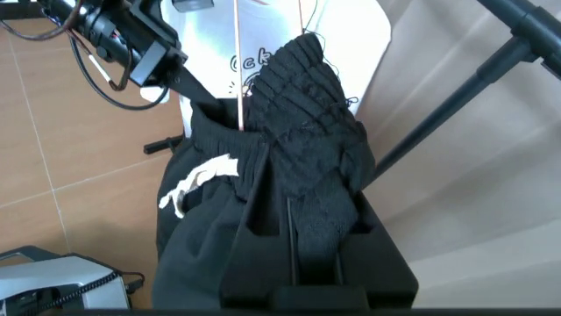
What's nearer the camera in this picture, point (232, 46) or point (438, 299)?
point (232, 46)
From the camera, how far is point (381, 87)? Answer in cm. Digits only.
66.7
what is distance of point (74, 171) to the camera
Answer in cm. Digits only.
121.0
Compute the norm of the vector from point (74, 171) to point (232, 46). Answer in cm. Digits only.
102.1
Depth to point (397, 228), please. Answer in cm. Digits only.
79.1
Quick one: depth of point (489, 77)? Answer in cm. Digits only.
29.1
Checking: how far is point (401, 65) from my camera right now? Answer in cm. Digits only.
59.9
